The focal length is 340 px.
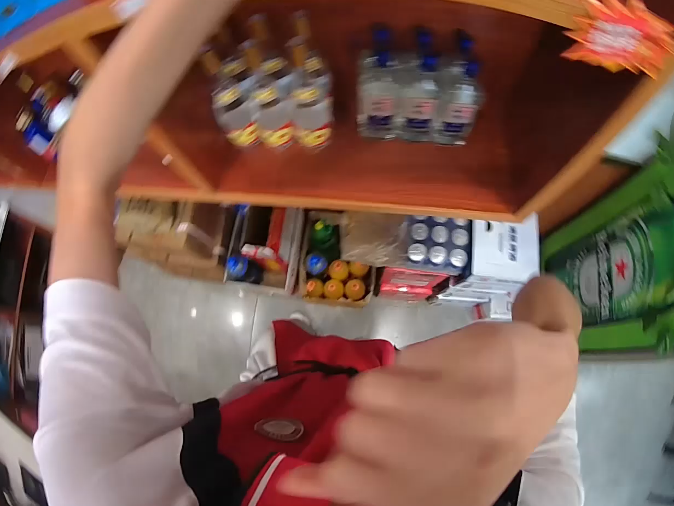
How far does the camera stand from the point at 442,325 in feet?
5.239

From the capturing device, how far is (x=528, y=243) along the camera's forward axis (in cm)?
95.0

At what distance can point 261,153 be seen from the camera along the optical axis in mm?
672

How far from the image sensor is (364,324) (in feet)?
5.518

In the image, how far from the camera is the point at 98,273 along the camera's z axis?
7.93 inches

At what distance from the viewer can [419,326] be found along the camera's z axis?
166.1 cm

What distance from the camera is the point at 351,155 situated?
69.3cm

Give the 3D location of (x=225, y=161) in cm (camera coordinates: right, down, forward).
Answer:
(-23.3, -18.7, 65.3)

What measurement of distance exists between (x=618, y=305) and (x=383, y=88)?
1034mm

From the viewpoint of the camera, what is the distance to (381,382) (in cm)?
12.5

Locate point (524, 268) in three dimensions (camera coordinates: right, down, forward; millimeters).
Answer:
(602, 62, 961)

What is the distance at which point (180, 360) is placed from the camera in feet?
5.097

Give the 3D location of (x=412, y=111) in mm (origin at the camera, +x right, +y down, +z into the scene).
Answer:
(143, -256, 570)
